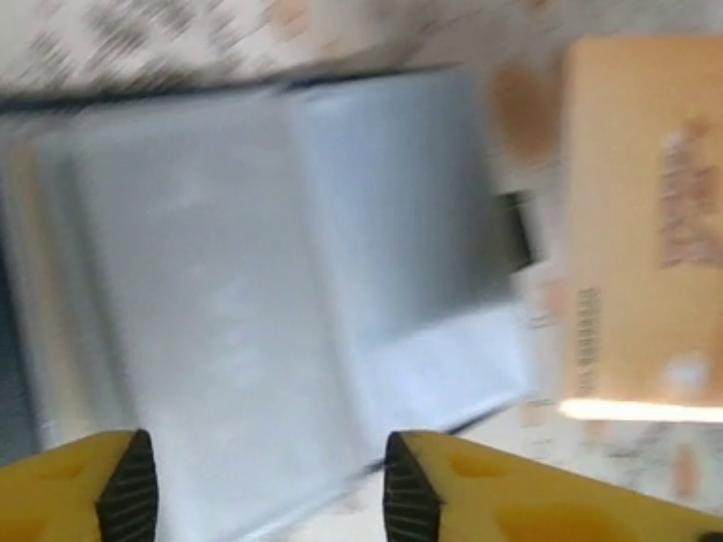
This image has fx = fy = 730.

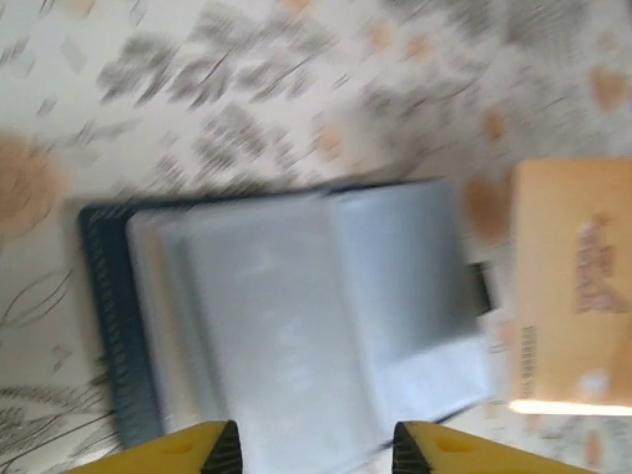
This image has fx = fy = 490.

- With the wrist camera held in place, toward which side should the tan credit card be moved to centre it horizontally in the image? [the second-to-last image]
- left
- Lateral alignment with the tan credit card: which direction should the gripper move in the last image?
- right
